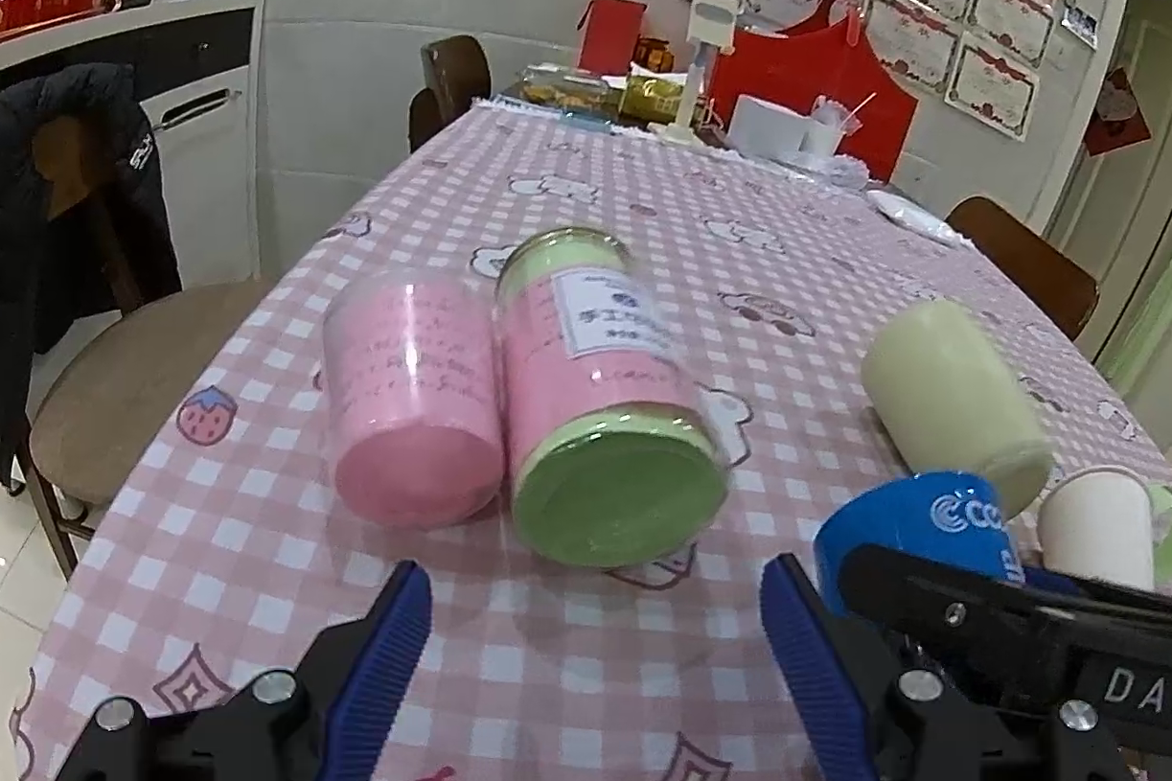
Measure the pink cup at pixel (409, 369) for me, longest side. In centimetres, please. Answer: 8.5cm
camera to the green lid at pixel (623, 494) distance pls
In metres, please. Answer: 0.173m
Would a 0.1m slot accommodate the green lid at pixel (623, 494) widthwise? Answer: yes
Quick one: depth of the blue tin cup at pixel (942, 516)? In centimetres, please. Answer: 13.8cm
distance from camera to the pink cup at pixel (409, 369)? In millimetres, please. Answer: 169mm
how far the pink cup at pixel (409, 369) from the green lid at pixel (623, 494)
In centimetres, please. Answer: 7.3cm
